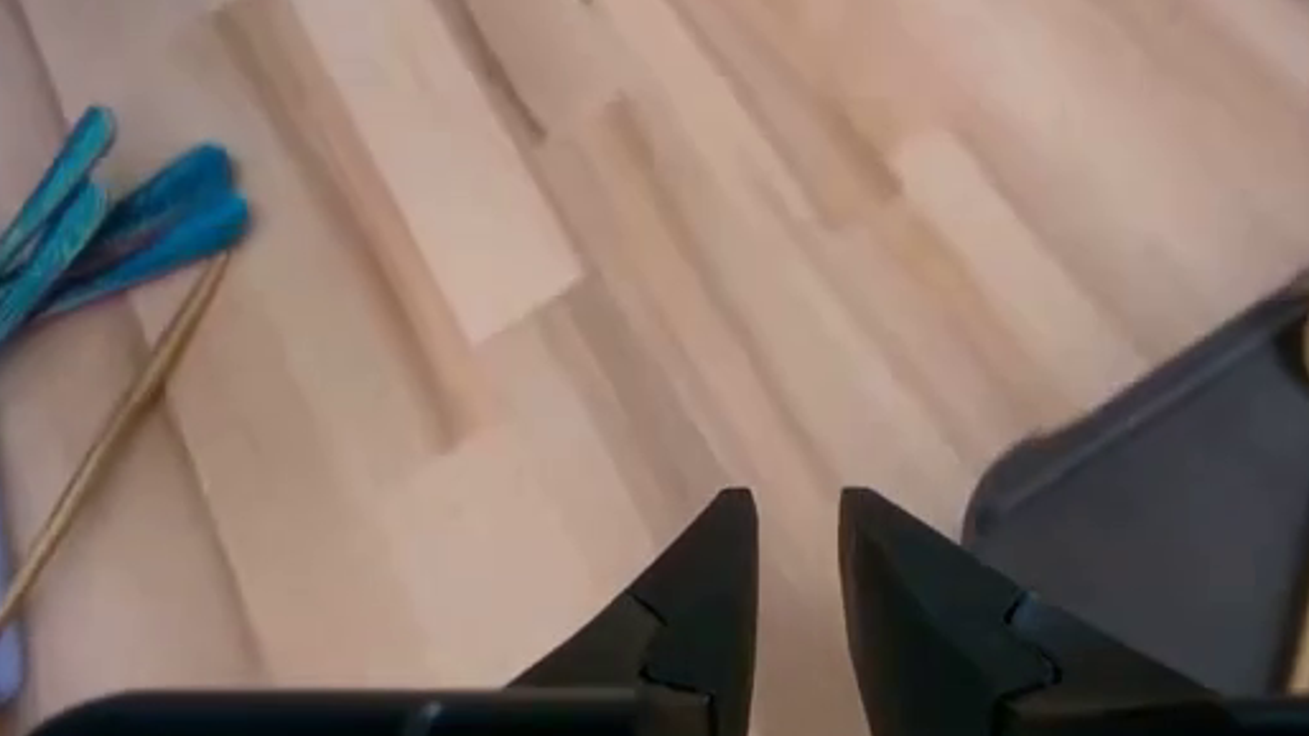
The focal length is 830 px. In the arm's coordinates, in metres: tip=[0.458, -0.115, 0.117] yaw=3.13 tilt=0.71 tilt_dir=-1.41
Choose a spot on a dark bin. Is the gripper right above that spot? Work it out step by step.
Dark bin: pixel (1167, 548)
Going straight down, the gripper lands at: (834, 594)
Error right in the image ≈ 0.086 m
Error up in the image ≈ 0.011 m
Image right, in the arm's axes = (cos(yaw), sin(yaw)) = (cos(3.13), sin(3.13)) = (-1.000, 0.012)
Image up, in the arm's axes = (-sin(yaw), cos(yaw)) = (-0.012, -1.000)
Move = error right · image right + error up · image up = 0.086 · (-1.000, 0.012) + 0.011 · (-0.012, -1.000) = (-0.086, -0.010) m
Goal = tip + move = (0.458, -0.115) + (-0.086, -0.010) = (0.372, -0.125) m
Length of the move = √((-0.086)² + (-0.010)²) = 0.087 m
Lined up (within 0.02 m)? 0.087 ≥ 0.02, so no
